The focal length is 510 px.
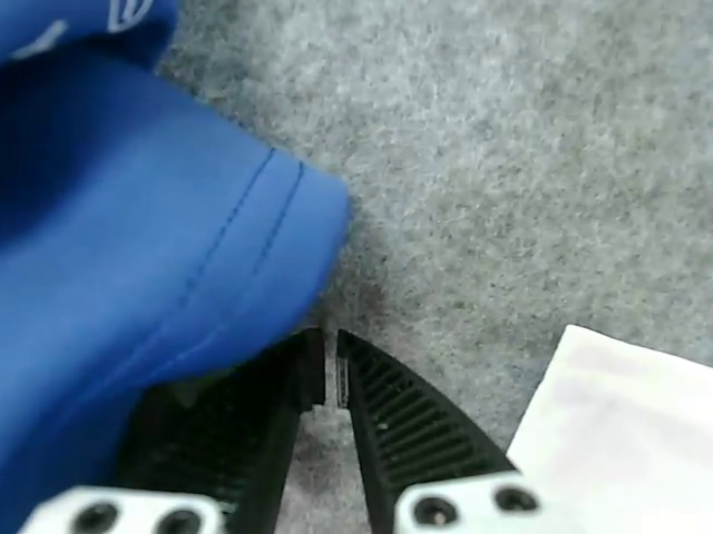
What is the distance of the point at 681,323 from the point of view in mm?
127

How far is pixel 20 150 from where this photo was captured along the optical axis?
0.072 meters

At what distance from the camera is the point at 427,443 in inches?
3.59

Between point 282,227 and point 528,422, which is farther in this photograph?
point 528,422

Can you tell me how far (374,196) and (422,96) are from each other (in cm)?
2.5

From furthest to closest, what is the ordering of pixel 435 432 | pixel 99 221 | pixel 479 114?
pixel 479 114 → pixel 435 432 → pixel 99 221

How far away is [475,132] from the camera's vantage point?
11.9 centimetres

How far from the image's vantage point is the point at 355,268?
12.5 cm

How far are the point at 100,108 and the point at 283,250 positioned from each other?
0.121 feet

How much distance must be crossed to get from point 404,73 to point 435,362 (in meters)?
0.071

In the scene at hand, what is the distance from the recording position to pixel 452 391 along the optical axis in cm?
13.1

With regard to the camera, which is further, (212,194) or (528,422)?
(528,422)

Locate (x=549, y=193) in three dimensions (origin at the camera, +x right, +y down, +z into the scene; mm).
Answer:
(49, -17, 121)

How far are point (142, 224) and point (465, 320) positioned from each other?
8.3 centimetres

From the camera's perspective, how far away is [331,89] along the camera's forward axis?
0.385 feet

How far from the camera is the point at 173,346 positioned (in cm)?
7.2

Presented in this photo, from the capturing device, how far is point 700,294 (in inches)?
4.95

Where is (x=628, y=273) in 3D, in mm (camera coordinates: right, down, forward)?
(70, 3, 125)

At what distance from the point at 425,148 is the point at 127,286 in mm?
77

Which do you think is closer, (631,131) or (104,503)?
(104,503)

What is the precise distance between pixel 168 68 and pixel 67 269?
69 mm

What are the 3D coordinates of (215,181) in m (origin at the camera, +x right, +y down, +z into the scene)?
(-0.021, -0.013, 0.083)

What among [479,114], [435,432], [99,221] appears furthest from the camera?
[479,114]
